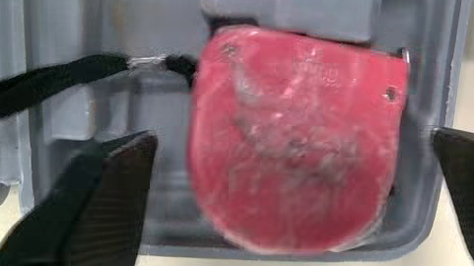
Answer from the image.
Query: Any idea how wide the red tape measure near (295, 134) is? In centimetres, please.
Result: 5.3 centimetres
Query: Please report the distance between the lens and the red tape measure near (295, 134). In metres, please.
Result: 0.096 metres
